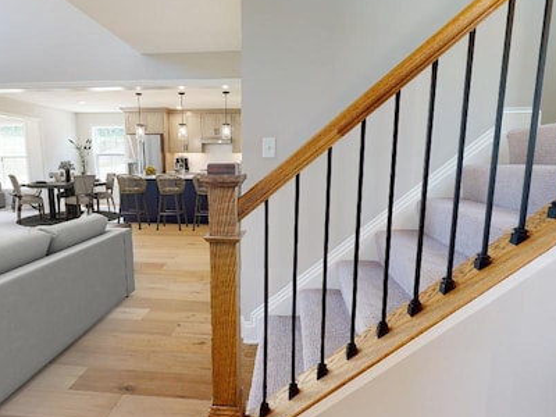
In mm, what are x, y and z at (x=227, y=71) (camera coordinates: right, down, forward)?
(-685, -1789, 4430)

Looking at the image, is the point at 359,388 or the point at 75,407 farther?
the point at 75,407

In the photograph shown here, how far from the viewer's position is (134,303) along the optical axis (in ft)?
9.66

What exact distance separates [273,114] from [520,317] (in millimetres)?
1581

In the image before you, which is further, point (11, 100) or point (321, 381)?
point (11, 100)

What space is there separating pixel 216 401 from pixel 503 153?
222 cm

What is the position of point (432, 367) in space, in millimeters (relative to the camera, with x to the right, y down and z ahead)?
(465, 484, 1084)

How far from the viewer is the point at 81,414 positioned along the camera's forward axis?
5.48 ft

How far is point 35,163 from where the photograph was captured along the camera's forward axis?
818 cm

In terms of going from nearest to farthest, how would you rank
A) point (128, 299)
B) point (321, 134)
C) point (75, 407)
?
point (321, 134)
point (75, 407)
point (128, 299)

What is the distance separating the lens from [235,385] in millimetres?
1194

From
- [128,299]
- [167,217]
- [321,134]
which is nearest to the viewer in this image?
[321,134]

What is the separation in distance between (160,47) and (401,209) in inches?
142

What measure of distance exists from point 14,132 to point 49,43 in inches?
199

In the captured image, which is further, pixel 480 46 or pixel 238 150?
pixel 238 150

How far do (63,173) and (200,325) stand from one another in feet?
18.4

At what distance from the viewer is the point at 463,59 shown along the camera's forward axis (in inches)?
85.8

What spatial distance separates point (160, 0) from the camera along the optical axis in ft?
9.29

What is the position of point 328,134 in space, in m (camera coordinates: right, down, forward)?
(0.15, -0.23, 1.08)

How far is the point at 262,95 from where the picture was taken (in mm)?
2104

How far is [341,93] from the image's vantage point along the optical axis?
2130 millimetres

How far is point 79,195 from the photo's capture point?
5940mm

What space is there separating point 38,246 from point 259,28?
6.31 feet
